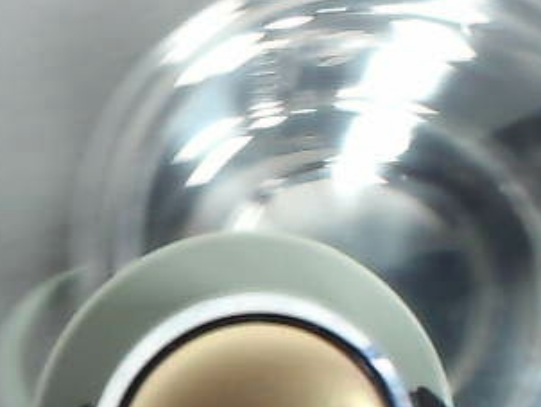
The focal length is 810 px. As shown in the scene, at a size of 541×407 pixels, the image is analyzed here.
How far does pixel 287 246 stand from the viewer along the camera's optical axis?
0.126 meters

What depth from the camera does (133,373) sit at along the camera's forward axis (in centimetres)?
10.6

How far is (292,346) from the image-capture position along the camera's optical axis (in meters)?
0.108

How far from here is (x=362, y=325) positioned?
0.121 m

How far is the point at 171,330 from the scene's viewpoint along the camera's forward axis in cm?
10.7

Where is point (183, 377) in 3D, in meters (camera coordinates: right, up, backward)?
(-0.011, -0.023, -0.106)

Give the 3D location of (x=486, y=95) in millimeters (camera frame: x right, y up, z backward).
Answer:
(52, 26, -196)

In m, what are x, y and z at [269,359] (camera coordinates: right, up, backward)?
(0.000, -0.021, -0.107)

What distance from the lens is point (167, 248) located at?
0.128m

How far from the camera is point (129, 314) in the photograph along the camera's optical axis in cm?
12.2

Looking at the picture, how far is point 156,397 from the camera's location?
105 millimetres

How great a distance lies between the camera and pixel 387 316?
127 mm
